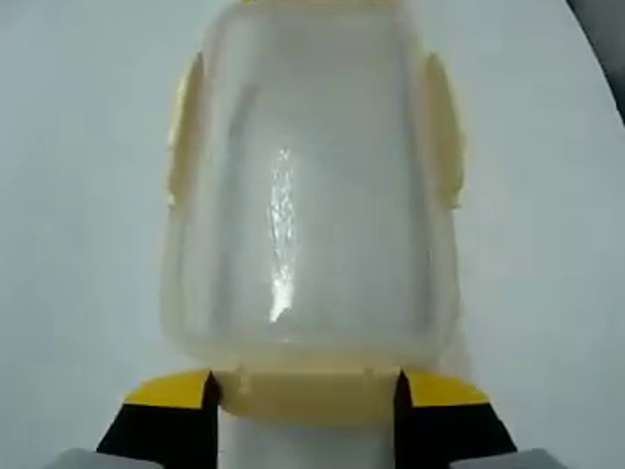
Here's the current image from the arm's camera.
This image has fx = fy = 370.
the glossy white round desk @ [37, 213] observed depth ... 22.1 cm
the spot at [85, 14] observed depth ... 29.0 cm
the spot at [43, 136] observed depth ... 24.3 cm
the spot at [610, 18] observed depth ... 21.1 cm
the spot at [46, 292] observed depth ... 20.2 cm
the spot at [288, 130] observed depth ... 18.5 cm
